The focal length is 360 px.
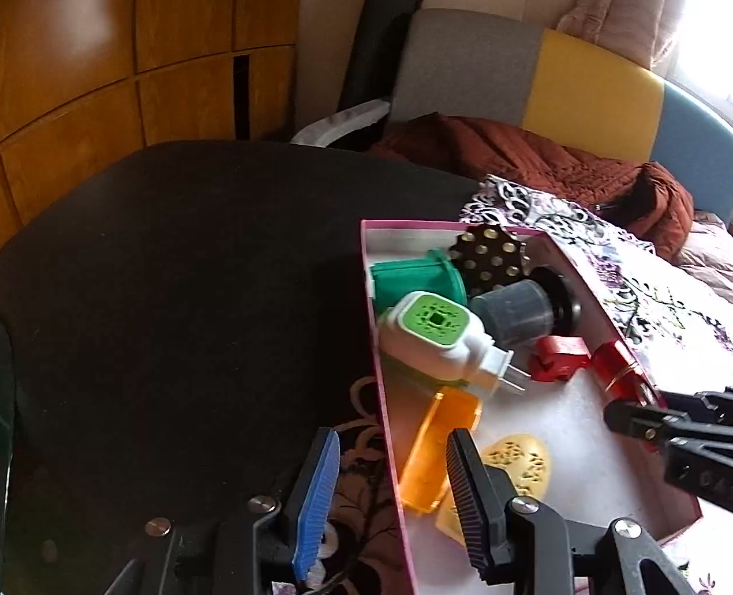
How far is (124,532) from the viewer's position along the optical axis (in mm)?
130

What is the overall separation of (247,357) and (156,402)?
71mm

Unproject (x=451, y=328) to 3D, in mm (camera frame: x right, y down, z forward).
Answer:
(48, 17, 195)

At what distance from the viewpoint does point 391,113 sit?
0.947 metres

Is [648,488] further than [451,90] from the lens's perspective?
No

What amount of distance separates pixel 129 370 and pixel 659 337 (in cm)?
46.9

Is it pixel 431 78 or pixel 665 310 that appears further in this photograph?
pixel 431 78

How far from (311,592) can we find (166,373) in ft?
0.548

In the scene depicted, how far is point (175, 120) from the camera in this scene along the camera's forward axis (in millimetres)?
788

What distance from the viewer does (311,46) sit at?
1134 mm

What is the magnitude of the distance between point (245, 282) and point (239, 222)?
103mm

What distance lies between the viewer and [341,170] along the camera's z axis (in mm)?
466

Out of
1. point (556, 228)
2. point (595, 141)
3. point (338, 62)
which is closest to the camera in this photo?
point (556, 228)

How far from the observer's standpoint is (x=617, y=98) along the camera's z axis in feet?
2.209

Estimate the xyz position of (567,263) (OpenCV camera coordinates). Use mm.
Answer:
(182, -36, 288)

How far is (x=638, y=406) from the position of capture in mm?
138

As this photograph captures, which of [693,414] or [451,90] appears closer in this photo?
[693,414]

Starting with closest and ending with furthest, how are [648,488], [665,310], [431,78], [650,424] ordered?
[650,424] < [648,488] < [665,310] < [431,78]

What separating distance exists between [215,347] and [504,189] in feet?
1.250

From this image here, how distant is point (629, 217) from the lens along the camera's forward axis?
566 millimetres

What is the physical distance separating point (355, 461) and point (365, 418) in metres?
0.028

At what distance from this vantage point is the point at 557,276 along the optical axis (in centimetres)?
22.0

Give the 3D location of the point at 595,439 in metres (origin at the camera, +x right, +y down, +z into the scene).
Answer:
(0.150, 0.090, 0.184)
